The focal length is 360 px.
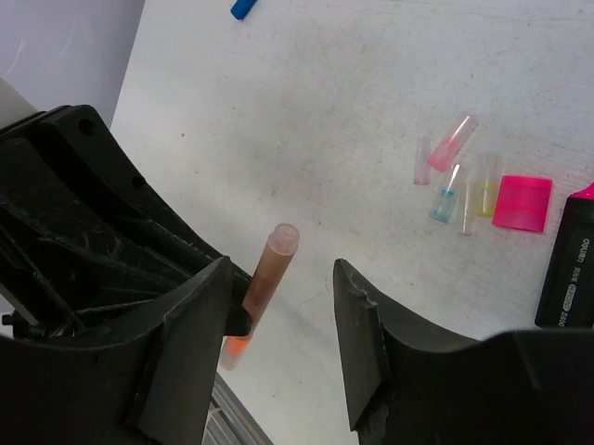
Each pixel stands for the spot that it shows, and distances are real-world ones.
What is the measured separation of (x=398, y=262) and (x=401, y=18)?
0.192 m

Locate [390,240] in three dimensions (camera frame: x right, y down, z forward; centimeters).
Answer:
(7.0, 1.0, 27.3)

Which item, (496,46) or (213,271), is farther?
(496,46)

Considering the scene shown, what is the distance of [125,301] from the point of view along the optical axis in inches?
6.49

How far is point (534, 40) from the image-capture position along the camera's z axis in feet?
0.726

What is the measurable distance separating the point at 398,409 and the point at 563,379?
0.036m

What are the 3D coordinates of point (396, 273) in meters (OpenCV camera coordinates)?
(0.073, 0.034, 0.267)

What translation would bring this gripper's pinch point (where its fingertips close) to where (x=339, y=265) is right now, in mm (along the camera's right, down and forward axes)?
(22, -2, -10)

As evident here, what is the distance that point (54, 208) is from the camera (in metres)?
0.141

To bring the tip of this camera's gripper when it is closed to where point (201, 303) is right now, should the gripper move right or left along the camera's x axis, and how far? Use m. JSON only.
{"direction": "left", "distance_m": 0.021}

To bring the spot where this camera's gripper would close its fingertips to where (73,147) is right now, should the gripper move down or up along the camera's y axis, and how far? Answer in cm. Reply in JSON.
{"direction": "up", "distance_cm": 5.0}

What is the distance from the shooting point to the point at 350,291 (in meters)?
0.107

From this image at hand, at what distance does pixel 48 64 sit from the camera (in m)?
0.591

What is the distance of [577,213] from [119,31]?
28.69 inches

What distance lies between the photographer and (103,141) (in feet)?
0.530

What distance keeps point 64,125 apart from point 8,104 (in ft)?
0.096

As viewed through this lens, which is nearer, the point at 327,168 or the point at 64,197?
the point at 64,197

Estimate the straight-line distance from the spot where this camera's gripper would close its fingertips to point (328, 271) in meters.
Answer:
0.164

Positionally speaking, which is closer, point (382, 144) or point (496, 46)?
point (496, 46)

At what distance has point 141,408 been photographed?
0.214 ft

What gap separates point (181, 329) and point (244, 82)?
375 mm

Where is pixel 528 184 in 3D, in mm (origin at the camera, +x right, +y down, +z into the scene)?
(132, -25, 205)

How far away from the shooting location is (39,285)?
0.522ft

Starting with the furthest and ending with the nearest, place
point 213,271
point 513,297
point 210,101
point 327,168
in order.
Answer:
point 210,101
point 327,168
point 513,297
point 213,271

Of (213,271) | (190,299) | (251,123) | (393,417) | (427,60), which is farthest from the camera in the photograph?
(251,123)

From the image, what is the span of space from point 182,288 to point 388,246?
7.65 inches

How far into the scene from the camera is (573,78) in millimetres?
207
